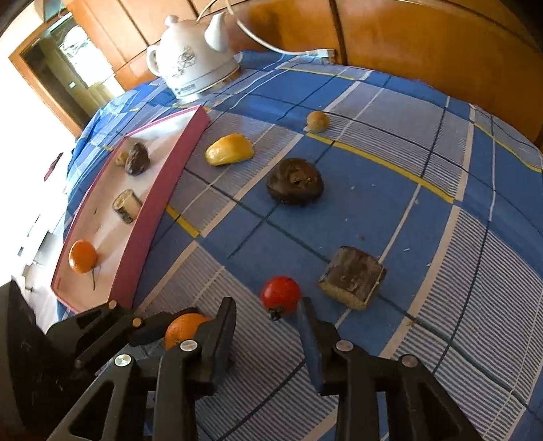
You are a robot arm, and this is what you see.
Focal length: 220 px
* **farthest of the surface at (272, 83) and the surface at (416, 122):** The surface at (272, 83).
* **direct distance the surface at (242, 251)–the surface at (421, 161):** 7.3 inches.
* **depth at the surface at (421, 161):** 6.8 inches.
